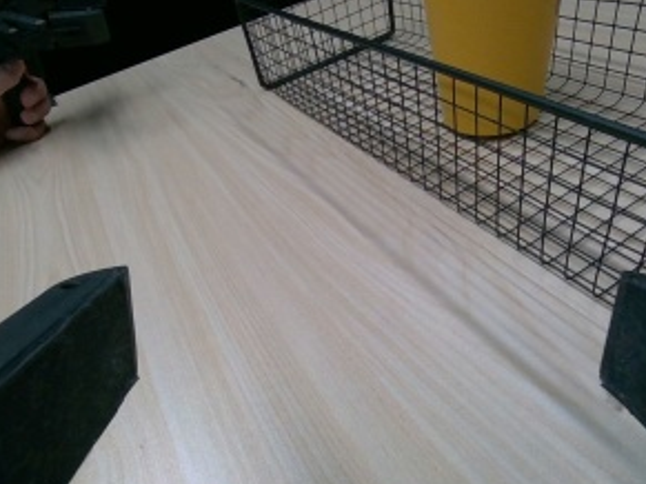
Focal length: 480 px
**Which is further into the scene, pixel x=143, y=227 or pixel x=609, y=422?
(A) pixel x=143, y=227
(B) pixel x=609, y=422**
A

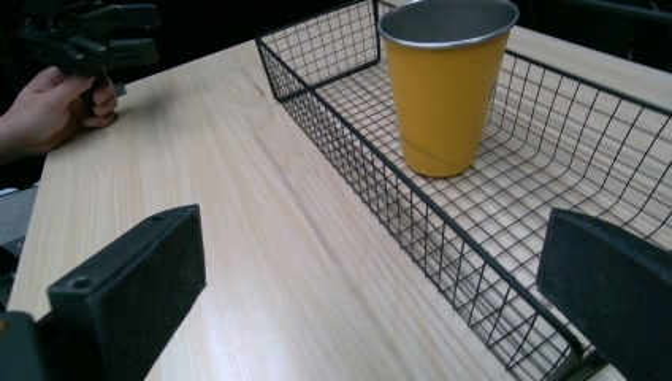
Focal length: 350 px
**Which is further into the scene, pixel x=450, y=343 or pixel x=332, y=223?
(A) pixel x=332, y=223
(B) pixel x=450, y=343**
A

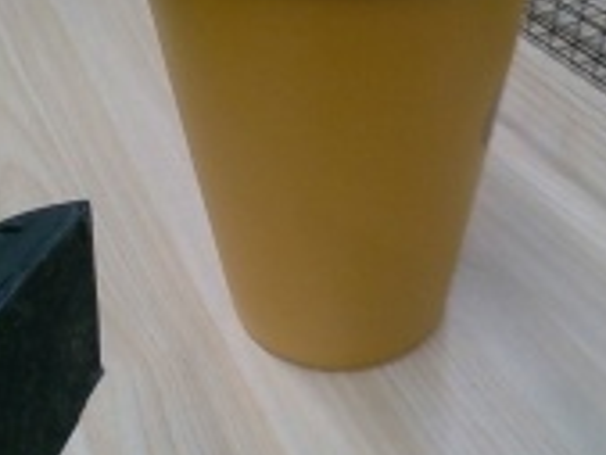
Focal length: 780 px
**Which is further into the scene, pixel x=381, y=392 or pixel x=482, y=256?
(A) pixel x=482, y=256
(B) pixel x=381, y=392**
A

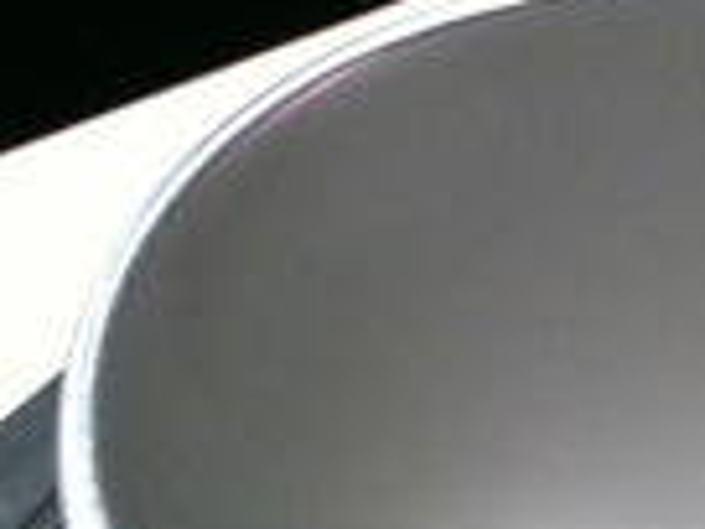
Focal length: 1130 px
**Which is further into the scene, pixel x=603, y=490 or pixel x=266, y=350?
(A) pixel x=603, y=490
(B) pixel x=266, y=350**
A

